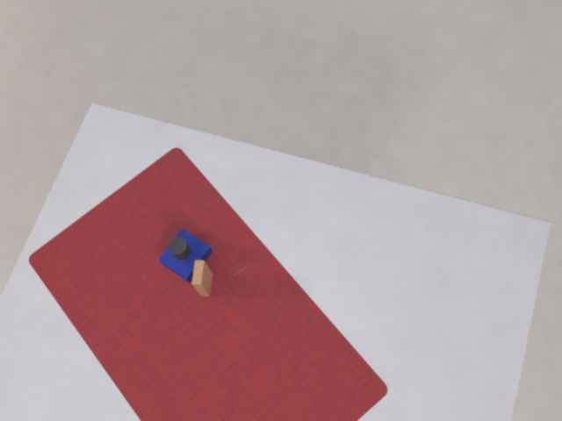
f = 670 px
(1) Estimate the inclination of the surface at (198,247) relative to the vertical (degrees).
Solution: 90
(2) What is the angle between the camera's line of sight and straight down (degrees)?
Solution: 21
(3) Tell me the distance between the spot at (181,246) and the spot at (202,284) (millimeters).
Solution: 72
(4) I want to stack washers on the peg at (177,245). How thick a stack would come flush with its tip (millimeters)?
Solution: 30
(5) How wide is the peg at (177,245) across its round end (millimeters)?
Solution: 28
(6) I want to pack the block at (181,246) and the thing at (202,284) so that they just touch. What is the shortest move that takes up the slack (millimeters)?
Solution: 9
